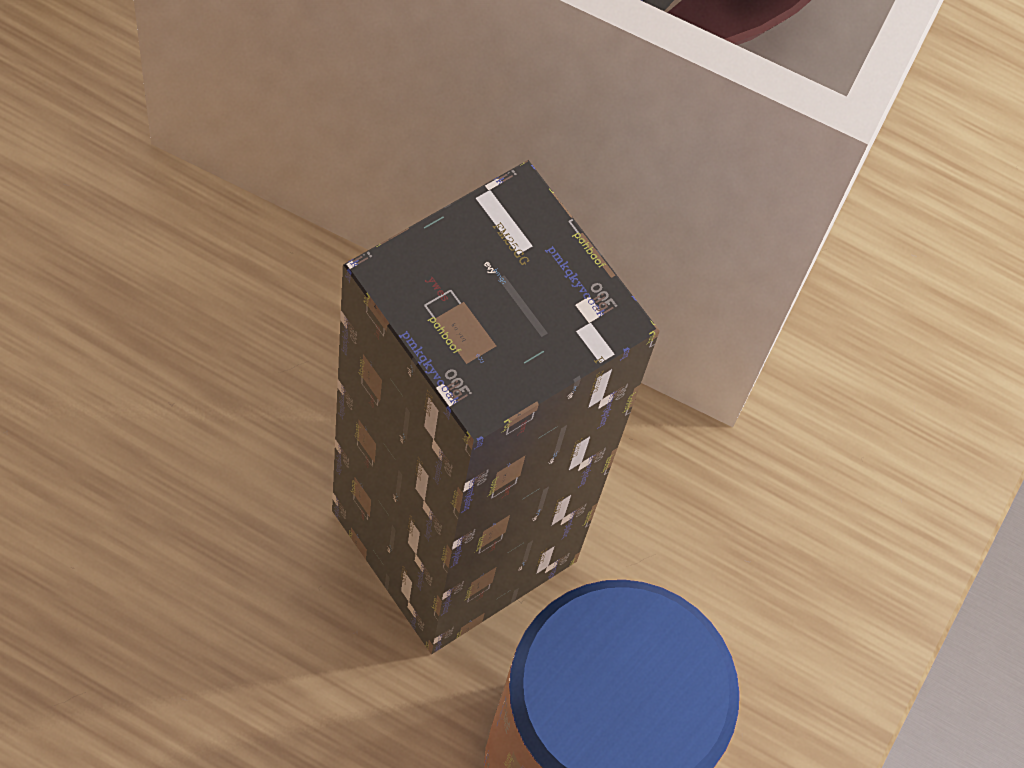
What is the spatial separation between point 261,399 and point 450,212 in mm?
217

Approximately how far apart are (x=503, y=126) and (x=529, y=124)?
0.012m

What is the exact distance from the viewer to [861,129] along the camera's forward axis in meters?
0.651

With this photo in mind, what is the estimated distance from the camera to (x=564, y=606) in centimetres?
69.7

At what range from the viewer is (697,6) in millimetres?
916

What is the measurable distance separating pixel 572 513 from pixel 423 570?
0.182ft

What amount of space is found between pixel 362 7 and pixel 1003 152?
1.062 ft

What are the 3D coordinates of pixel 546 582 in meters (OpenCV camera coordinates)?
(0.013, 0.075, 0.816)

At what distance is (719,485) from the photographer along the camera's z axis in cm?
83.9

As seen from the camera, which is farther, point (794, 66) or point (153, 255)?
point (794, 66)

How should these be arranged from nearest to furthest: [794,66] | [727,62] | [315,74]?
1. [727,62]
2. [315,74]
3. [794,66]

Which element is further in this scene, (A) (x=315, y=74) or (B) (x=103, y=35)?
(B) (x=103, y=35)

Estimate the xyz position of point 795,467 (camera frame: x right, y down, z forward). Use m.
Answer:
(0.110, 0.032, 0.845)

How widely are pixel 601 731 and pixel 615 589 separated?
0.047 m

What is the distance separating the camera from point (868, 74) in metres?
0.659

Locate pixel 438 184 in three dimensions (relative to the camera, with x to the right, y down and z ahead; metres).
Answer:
(-0.027, -0.073, 0.793)

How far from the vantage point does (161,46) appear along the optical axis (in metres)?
0.802

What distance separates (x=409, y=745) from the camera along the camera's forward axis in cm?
78.6

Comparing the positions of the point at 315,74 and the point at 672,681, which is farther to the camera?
the point at 315,74

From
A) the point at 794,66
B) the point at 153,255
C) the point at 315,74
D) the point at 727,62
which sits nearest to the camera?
the point at 727,62

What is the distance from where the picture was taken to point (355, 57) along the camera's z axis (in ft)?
2.441

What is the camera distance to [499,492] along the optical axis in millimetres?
672

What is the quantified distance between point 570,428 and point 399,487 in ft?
0.252
